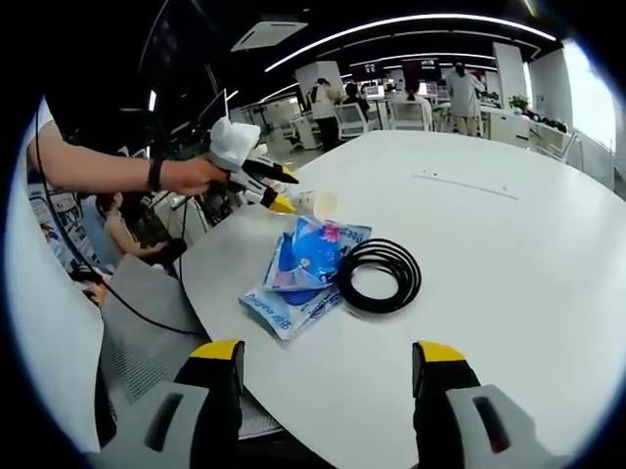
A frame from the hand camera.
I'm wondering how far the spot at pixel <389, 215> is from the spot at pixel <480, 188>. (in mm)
262 mm
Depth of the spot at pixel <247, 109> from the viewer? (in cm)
424.5 cm
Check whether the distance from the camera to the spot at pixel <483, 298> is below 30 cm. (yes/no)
Yes
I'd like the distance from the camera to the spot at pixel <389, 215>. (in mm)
385 mm
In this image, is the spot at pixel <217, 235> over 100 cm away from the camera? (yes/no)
No
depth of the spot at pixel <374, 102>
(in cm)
286.4 cm
